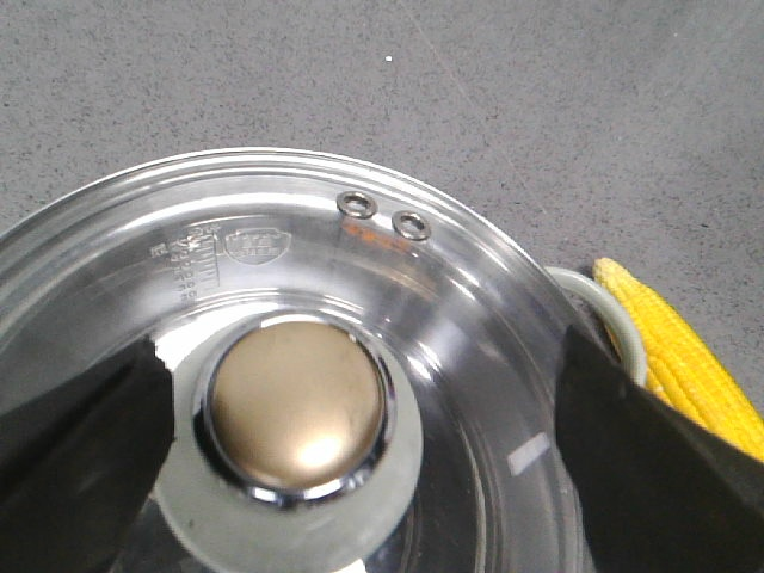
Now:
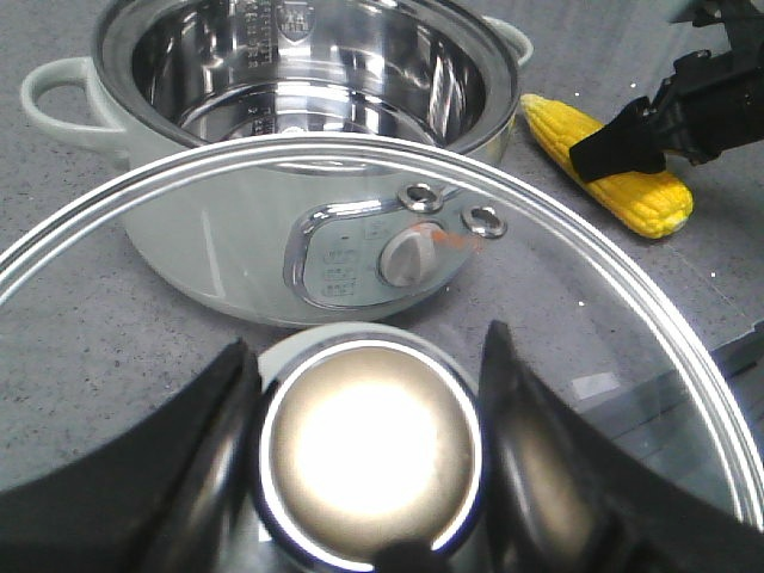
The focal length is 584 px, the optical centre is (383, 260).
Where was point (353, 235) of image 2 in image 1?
out of view
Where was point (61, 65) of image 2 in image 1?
out of view
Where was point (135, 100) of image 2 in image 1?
out of view
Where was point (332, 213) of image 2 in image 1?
out of view
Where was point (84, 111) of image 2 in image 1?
out of view
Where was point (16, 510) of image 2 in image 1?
on the gripper
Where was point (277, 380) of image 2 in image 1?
moved
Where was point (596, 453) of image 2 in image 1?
on the gripper
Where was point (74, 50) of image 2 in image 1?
out of view
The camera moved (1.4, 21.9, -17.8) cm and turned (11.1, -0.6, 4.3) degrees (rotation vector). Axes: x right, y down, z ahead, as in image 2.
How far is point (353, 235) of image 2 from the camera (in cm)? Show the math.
Match in image 1: out of view, so can't triangulate
Depth ≈ 28.6 cm
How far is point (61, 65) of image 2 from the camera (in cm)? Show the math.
Match in image 1: out of view, so can't triangulate
Depth ≈ 31.1 cm
